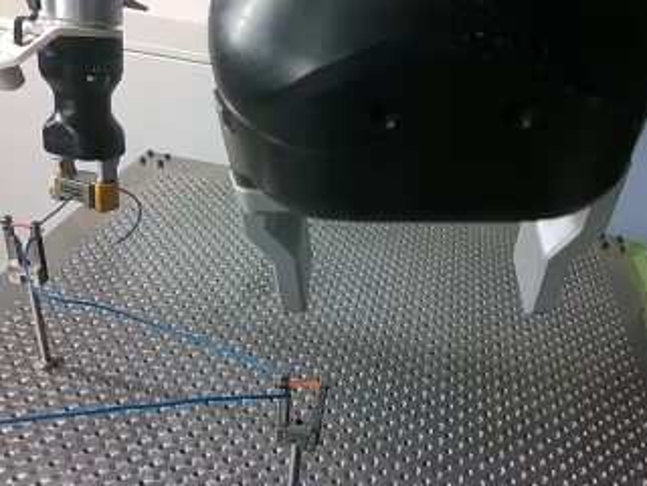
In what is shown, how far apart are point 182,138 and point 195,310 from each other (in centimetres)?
87.2

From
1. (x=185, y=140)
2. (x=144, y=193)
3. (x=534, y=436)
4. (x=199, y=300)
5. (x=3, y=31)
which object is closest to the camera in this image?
(x=3, y=31)

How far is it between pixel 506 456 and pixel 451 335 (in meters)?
0.184

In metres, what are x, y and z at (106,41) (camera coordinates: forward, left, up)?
(0.584, 0.197, 0.184)

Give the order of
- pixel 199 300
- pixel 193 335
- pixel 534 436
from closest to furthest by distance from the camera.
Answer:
pixel 534 436, pixel 193 335, pixel 199 300

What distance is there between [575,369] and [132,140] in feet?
3.940

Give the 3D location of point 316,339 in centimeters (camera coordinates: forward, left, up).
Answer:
(71.3, 0.8, -11.2)

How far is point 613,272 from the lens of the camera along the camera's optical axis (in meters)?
0.904

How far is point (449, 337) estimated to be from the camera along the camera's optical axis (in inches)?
28.99

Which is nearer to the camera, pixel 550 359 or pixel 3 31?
pixel 3 31

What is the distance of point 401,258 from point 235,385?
0.341 meters

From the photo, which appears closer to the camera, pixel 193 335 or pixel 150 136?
pixel 193 335

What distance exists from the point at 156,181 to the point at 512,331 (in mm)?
599

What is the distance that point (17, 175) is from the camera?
1.795 meters

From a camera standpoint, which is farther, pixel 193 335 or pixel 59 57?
pixel 193 335

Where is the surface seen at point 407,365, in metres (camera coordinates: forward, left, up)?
(0.687, -0.095, -0.139)

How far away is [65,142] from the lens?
1.994 feet

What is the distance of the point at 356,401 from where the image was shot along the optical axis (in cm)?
63.2

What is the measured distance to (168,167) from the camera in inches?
41.52

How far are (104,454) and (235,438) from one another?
0.372 feet

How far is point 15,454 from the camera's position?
1.799 ft

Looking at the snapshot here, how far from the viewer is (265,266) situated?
2.724 feet

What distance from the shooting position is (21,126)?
1709 mm
